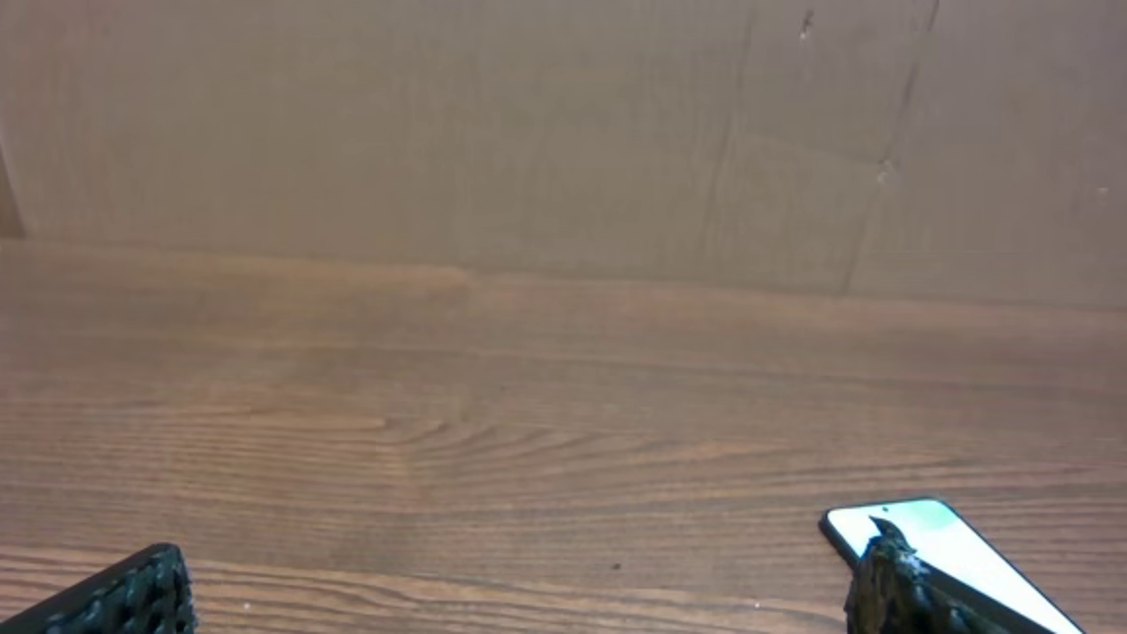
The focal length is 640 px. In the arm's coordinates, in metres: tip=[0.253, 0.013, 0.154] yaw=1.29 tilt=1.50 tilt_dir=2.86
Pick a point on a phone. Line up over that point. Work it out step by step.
Phone: at (951, 546)
Spot straight below the gripper: below the image
Offset right in the image ~ 0.241 m
Offset up in the image ~ 0.164 m
Image right, in the arm's axes = (cos(yaw), sin(yaw)) = (cos(1.29), sin(1.29)) = (0.277, 0.961)
Image up, in the arm's axes = (-sin(yaw), cos(yaw)) = (-0.961, 0.277)
Move = offset right * image right + offset up * image up = 0.241 * (0.277, 0.961) + 0.164 * (-0.961, 0.277) = (-0.091, 0.277) m
New position = tip + move = (0.253, 0.013) + (-0.091, 0.277) = (0.162, 0.290) m
Length of the move = sqrt((-0.091)**2 + 0.277**2) = 0.292 m
Lined up before moving (within 0.02 m)? 0.292 >= 0.02, so no
